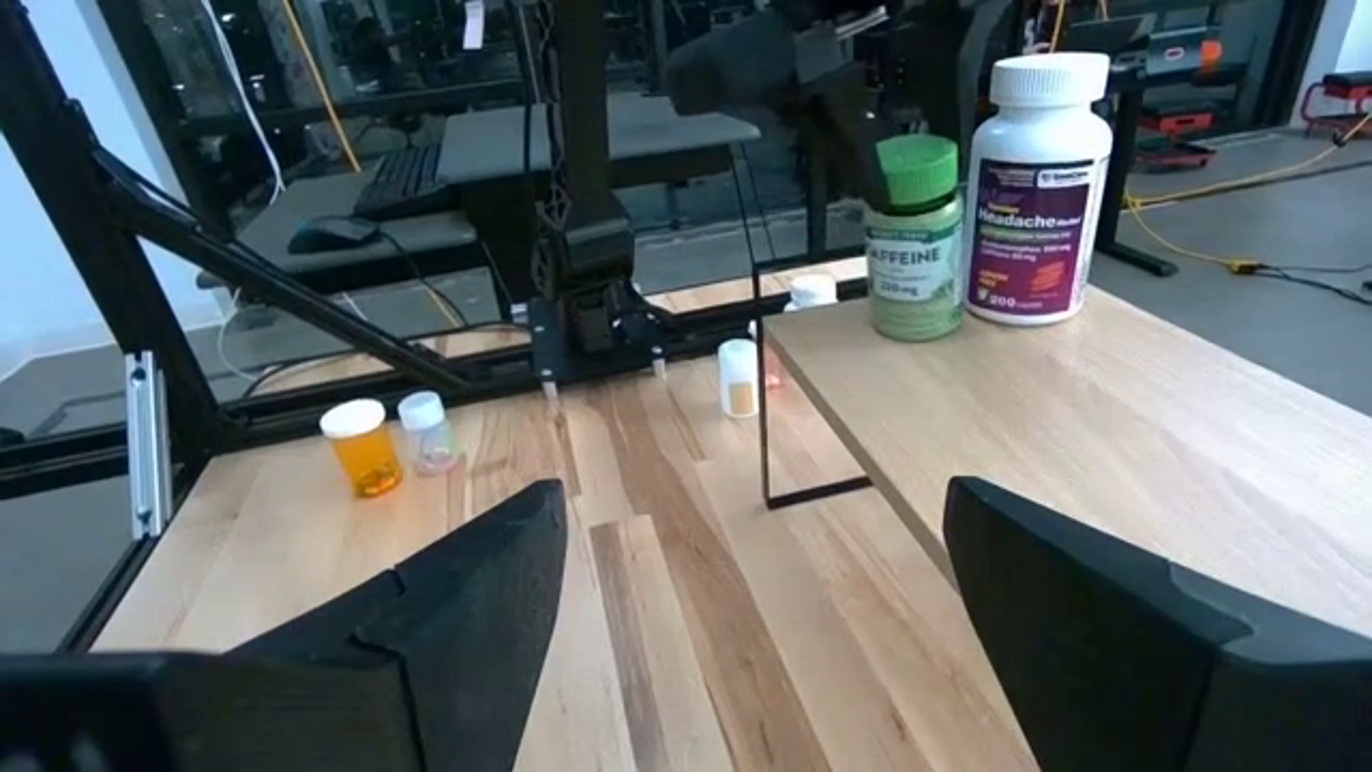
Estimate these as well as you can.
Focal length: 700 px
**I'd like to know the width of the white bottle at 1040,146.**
65 millimetres.

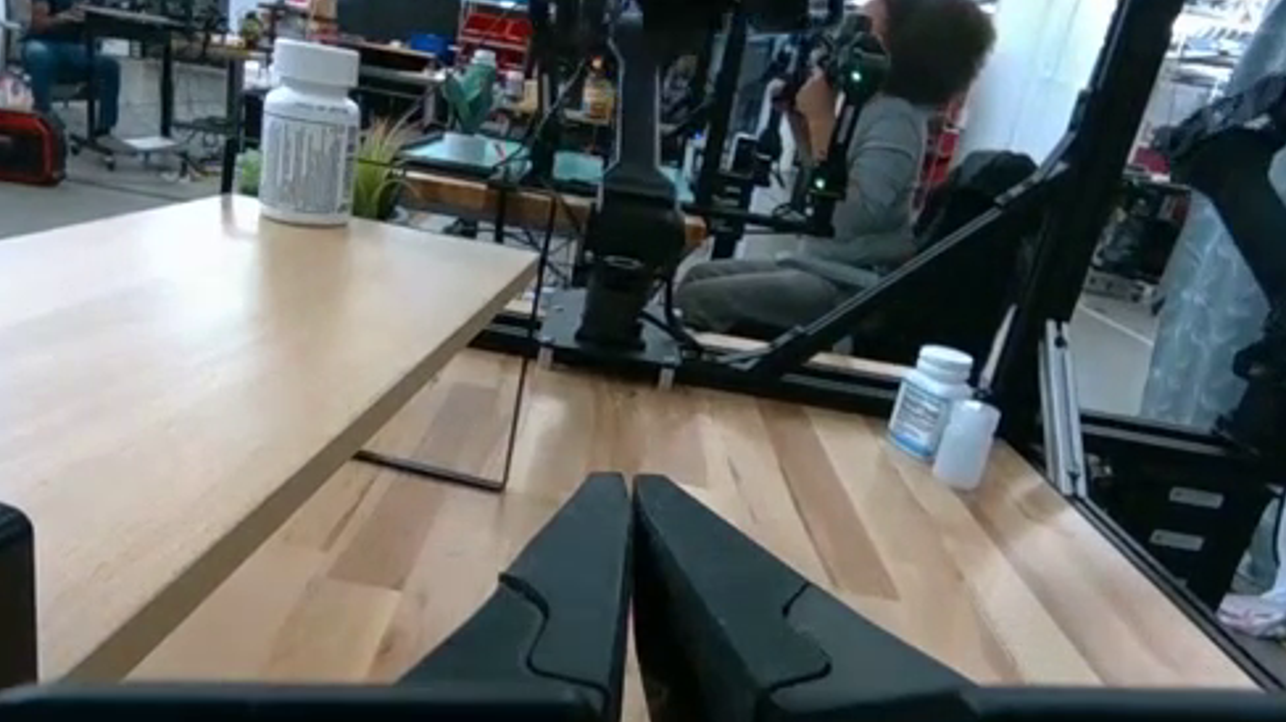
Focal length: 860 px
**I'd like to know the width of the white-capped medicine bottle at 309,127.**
48 millimetres.

